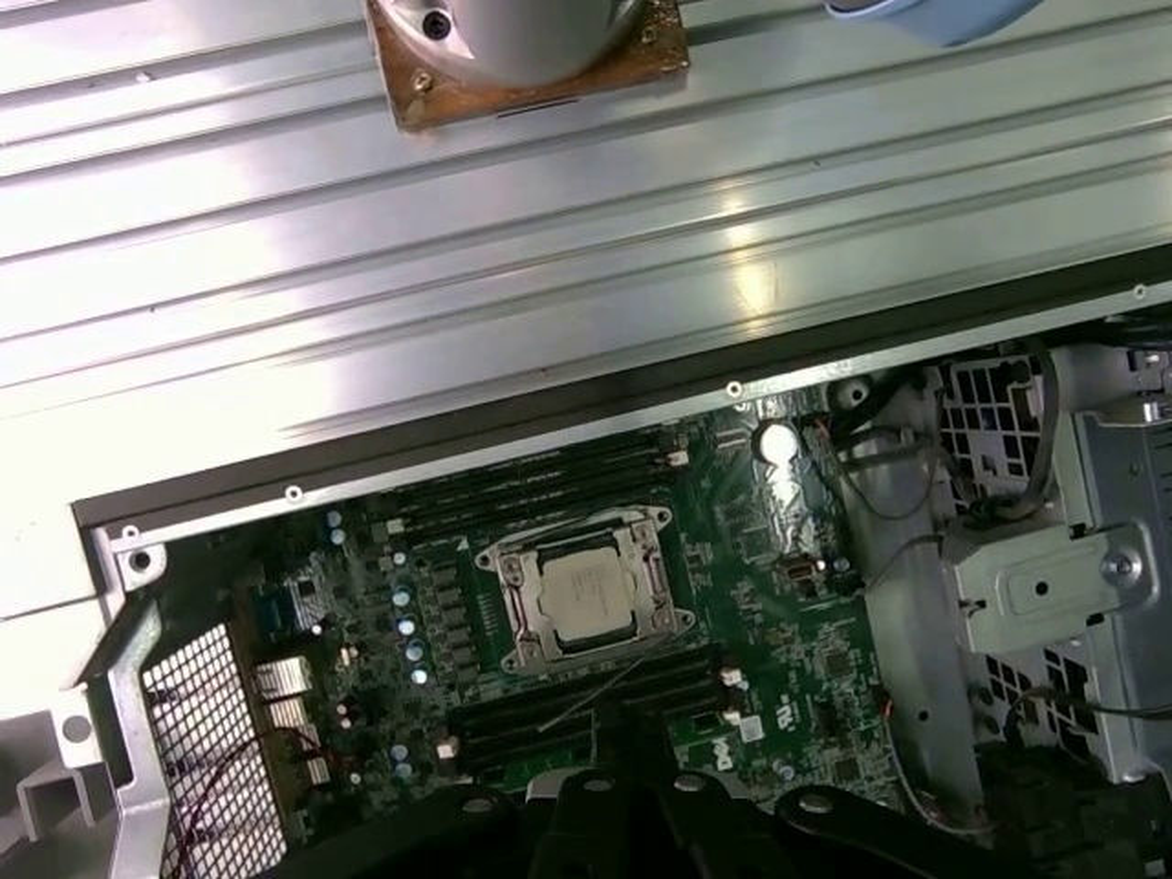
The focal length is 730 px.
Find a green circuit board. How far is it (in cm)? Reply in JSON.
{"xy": [379, 590], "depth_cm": 36.8}
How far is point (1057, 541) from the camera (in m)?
0.304
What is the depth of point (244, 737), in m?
0.321
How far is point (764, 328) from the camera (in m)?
0.394
